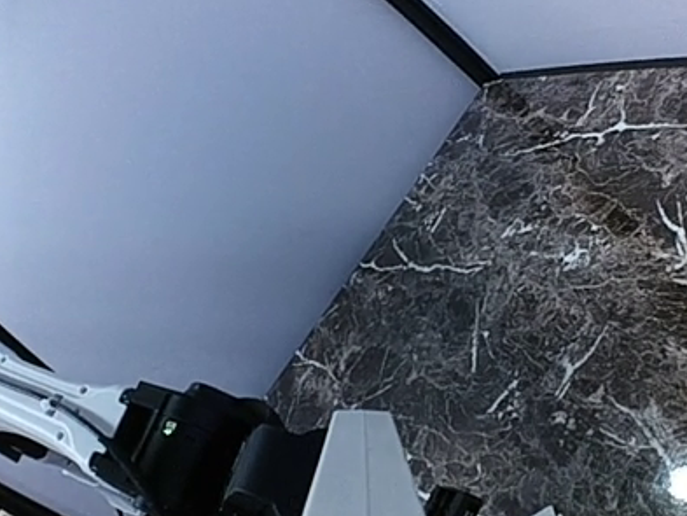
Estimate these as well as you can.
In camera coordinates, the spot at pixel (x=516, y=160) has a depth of 0.702 m.
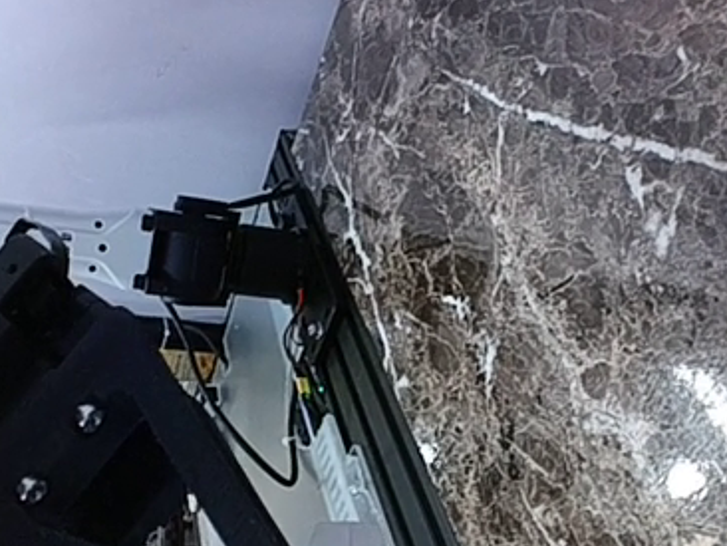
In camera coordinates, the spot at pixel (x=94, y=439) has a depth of 0.143 m.
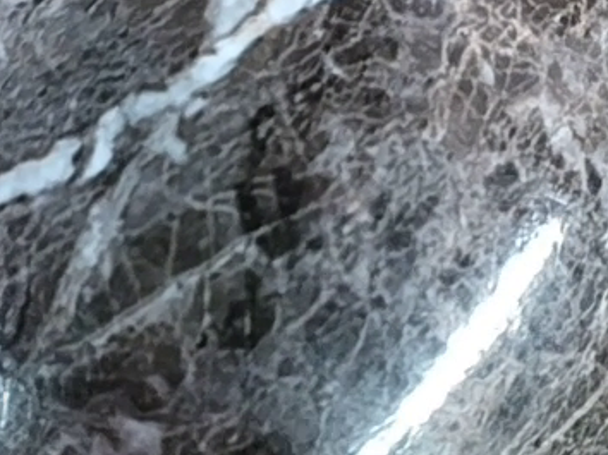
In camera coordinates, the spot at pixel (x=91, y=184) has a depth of 0.089 m.
